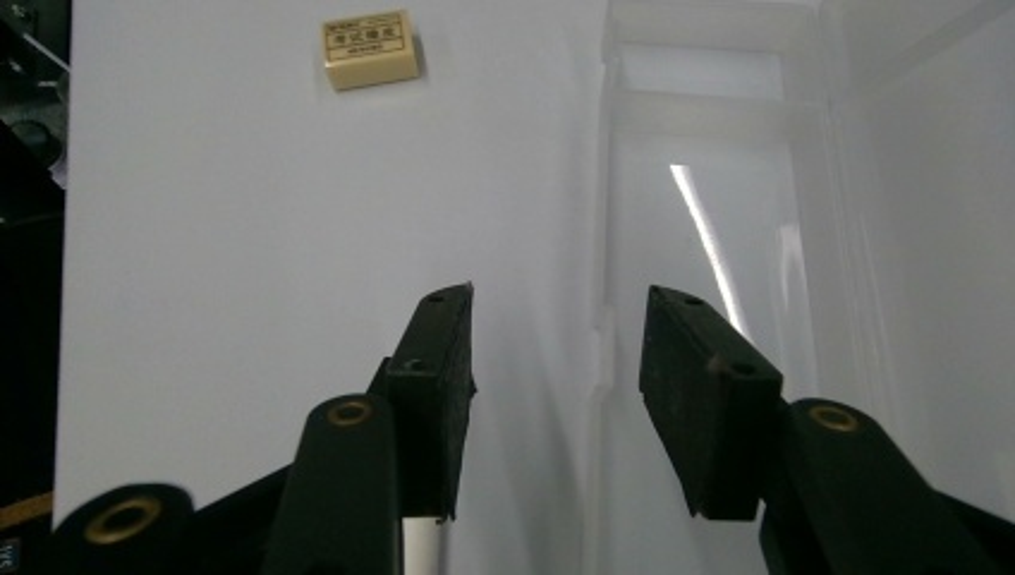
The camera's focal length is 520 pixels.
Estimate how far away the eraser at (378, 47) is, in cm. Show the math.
True size ≈ 3.1 cm
Edges: (326, 57), (413, 42)
Size in pixels = √((413 - 326)² + (57 - 42)²) = 88 px
Distance from the camera = focal length · true size / size in pixels = 520 · 3.1 / 88 = 18.3 cm
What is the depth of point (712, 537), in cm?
14.0
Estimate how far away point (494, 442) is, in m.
0.15
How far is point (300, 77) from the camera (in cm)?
19.6
